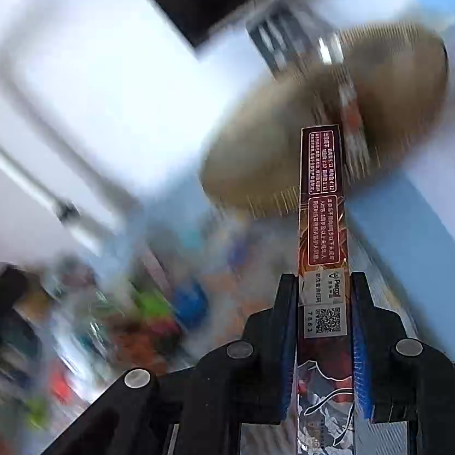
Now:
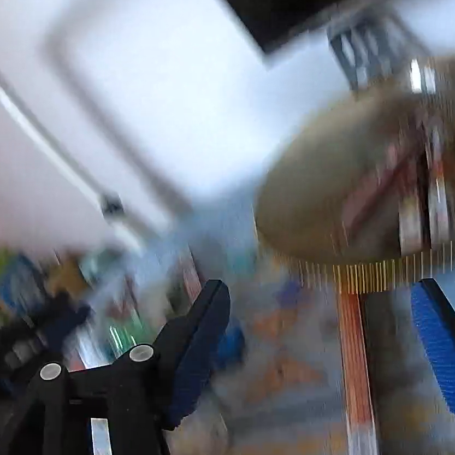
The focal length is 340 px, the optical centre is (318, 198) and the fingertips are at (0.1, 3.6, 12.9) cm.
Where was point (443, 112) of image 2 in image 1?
[350, 77]
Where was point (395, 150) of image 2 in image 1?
[314, 116]
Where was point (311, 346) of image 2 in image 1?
[267, 288]
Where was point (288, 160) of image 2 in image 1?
[224, 137]
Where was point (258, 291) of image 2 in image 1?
[212, 258]
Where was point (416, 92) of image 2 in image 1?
[327, 65]
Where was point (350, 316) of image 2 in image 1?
[297, 250]
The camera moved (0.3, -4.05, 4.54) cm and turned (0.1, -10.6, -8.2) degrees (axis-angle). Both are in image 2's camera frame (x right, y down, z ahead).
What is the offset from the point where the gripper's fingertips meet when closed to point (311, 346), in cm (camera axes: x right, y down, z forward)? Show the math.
In image 1: (267, 288)
Lens distortion: too large to triangulate
Depth ≈ 25.1 cm
Right of the camera ≈ -0.6 cm
Down from the camera ≈ 11.7 cm
From the fingertips = (right, down, depth) - fingertips = (-0.6, 11.7, 25.1) - (0.1, 3.6, 12.9) = (-0.7, 8.1, 12.2) cm
Between the fingers? no
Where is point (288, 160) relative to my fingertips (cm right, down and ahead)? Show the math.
In image 1: (224, 137)
Lens distortion: too large to triangulate
Depth ≈ 33.9 cm
Right of the camera = (x - centre x) × depth / focal length = (288 - 318) × 33.9 / 340 = -3.0 cm
Down from the camera = (y - centre y) × depth / focal length = (160 - 198) × 33.9 / 340 = -3.8 cm
From the fingertips = (right, down, depth) - fingertips = (-3.0, -3.8, 33.9) - (0.1, 3.6, 12.9) = (-3.1, -7.4, 21.0) cm
Between the fingers? no
